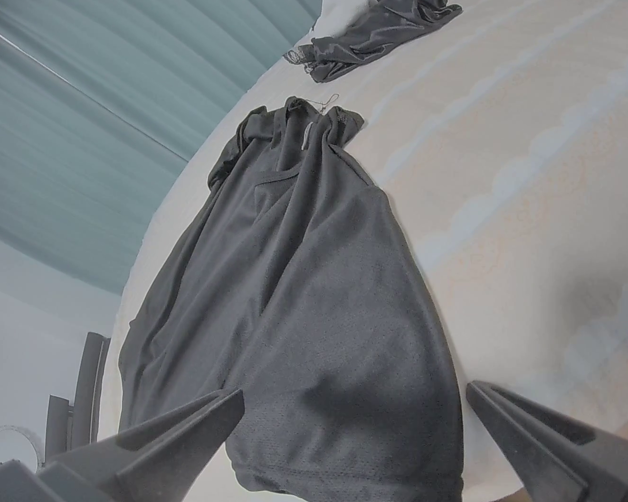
The picture puts point x=294, y=221 at a depth of 0.19 m.
The picture puts point x=303, y=462 at a depth of 0.09 m.
The picture puts point x=179, y=304 at a depth of 0.31 m.
